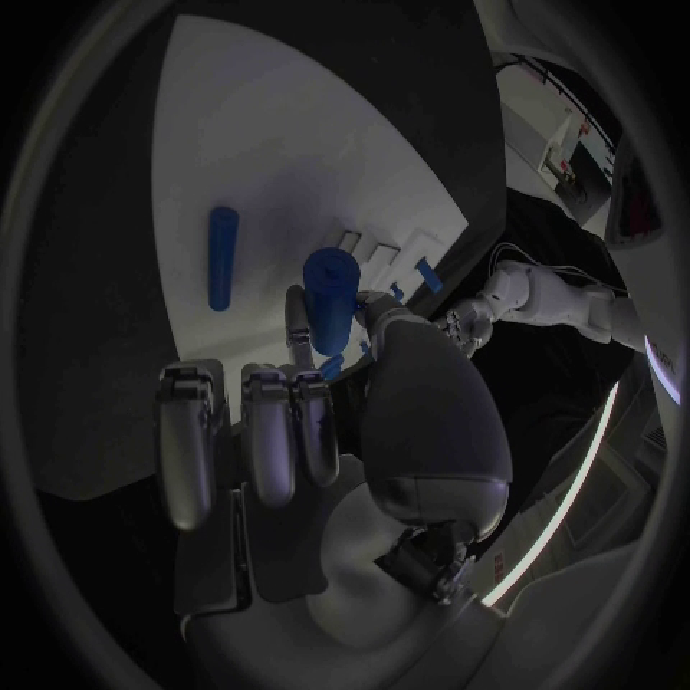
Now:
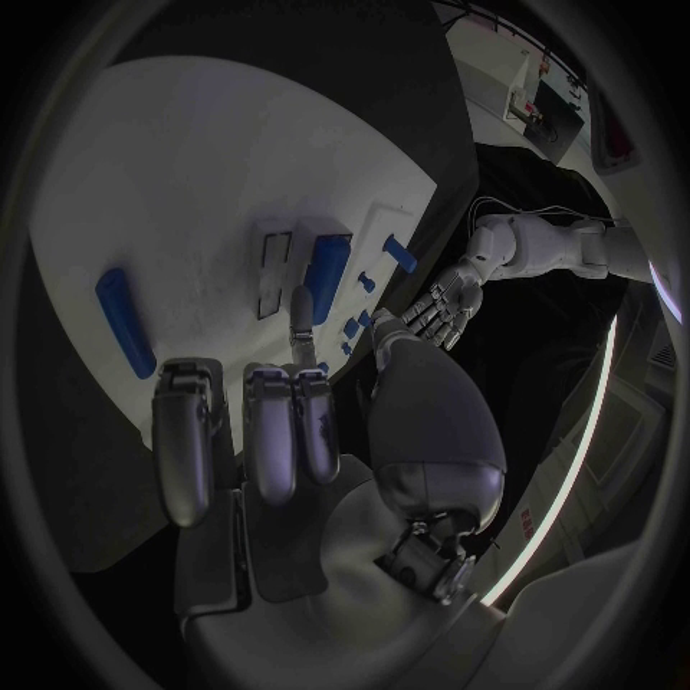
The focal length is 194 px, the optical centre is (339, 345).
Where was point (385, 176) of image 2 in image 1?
[431, 209]
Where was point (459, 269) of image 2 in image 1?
[475, 302]
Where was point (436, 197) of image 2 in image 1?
[465, 233]
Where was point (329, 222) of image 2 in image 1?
[386, 234]
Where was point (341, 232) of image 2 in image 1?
[393, 245]
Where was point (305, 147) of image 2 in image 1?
[384, 174]
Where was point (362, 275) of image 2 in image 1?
[394, 284]
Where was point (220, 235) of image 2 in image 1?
[312, 218]
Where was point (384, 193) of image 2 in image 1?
[427, 222]
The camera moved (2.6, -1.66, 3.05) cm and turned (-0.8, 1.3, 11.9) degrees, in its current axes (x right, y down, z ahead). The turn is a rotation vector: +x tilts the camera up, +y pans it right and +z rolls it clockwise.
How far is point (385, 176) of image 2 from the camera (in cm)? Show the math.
Match in image 1: (431, 209)
Lens distortion: too large to triangulate
Estimated depth ≈ 13.7 cm
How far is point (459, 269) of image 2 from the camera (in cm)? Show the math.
Match in image 1: (475, 302)
Lens distortion: too large to triangulate
Estimated depth ≈ 34.0 cm
